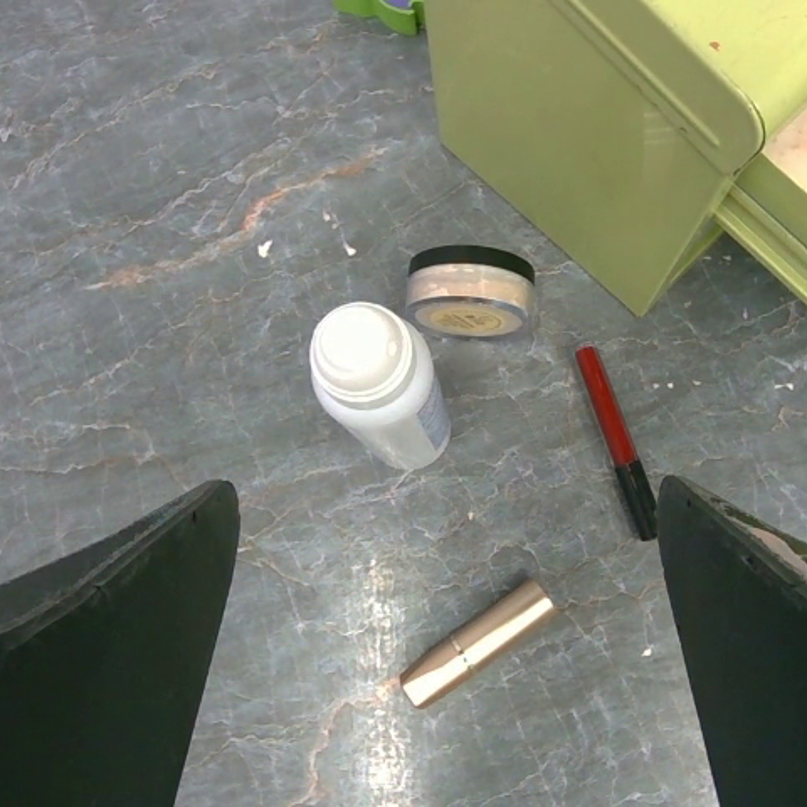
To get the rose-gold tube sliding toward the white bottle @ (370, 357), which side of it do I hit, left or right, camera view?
right
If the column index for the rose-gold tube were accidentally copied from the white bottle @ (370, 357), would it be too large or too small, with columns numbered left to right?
too small
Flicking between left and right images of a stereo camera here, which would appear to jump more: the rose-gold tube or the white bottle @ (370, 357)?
the white bottle
